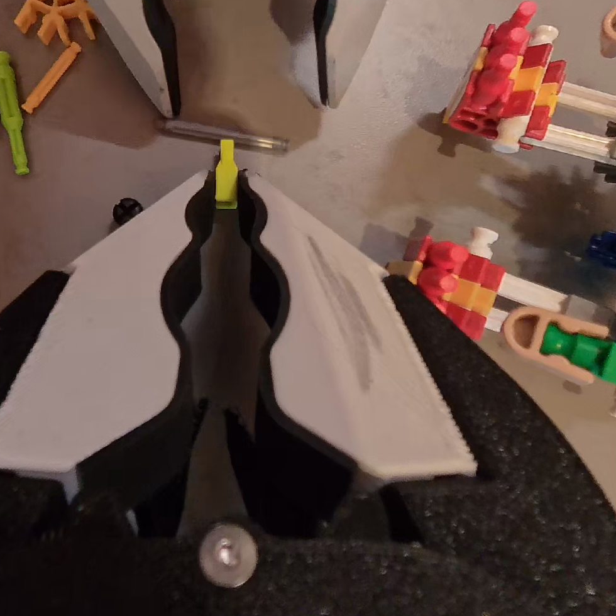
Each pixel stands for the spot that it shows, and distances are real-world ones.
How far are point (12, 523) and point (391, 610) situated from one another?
0.041 meters

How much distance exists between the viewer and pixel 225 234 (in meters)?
0.149

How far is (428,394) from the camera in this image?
0.080 meters

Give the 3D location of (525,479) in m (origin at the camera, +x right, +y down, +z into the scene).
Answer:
(0.026, 0.020, 0.071)

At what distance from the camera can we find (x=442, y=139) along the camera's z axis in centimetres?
16.1

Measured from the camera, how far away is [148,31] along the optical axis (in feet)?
0.363

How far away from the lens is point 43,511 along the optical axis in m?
0.059

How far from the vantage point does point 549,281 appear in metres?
0.169

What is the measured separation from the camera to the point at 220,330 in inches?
5.90

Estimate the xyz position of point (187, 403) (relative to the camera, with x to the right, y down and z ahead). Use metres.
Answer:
(-0.018, 0.013, 0.074)

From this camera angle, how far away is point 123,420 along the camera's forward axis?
69mm

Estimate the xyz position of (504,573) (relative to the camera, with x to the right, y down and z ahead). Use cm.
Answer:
(2.0, 2.7, 6.2)

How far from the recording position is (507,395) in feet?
0.267
